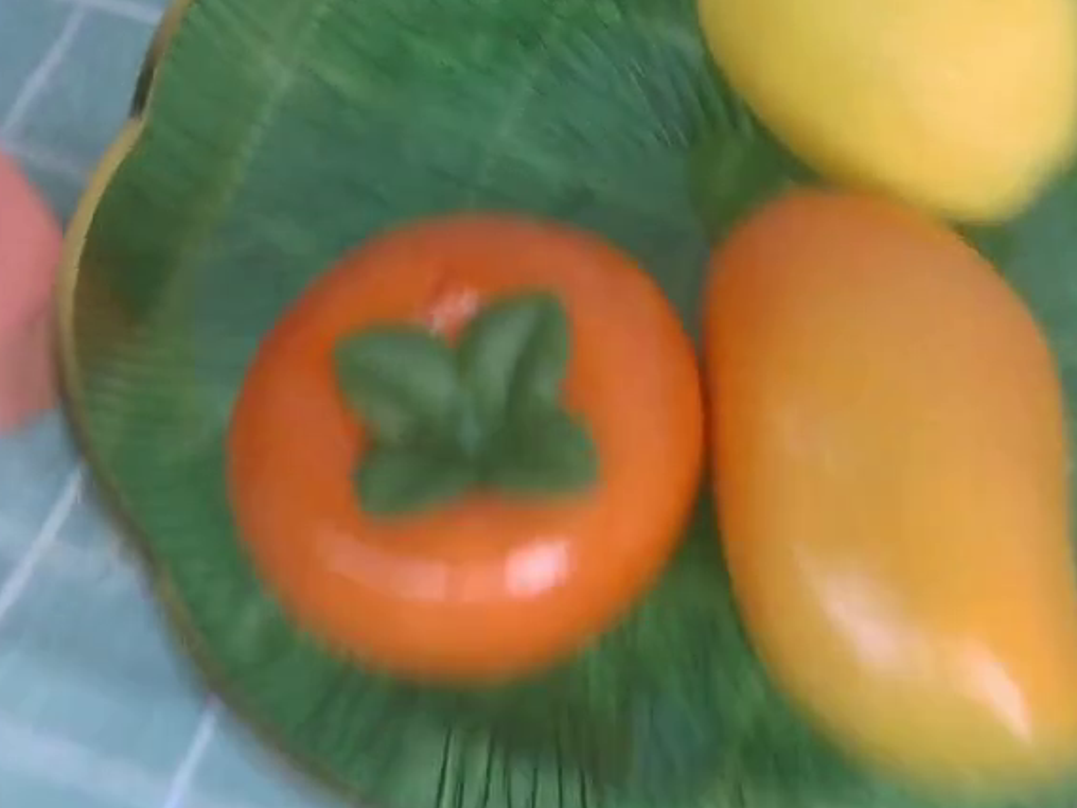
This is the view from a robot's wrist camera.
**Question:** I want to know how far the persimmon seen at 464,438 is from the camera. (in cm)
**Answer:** About 30.0 cm.

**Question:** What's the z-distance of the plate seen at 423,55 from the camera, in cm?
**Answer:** 37.8 cm.

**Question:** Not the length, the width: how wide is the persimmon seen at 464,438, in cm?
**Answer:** Best guess: 8.6 cm.

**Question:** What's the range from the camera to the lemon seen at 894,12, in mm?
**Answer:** 311 mm.

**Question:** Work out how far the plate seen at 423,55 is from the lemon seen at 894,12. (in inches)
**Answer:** 4.6 in

